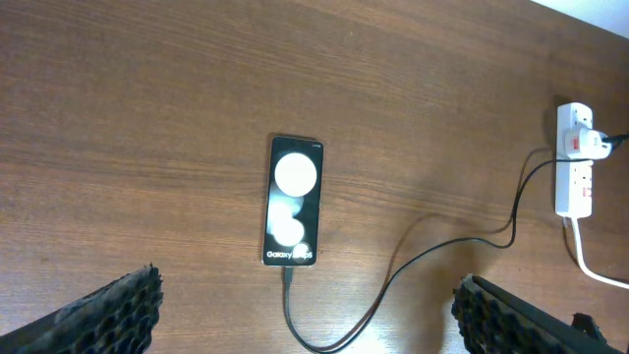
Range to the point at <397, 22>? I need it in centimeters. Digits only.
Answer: 49.5
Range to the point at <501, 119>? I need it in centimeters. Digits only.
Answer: 54.8
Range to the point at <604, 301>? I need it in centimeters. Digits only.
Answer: 59.3
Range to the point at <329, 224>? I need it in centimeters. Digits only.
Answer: 43.4
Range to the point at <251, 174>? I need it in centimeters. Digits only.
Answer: 40.6
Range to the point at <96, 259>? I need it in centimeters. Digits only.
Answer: 34.7
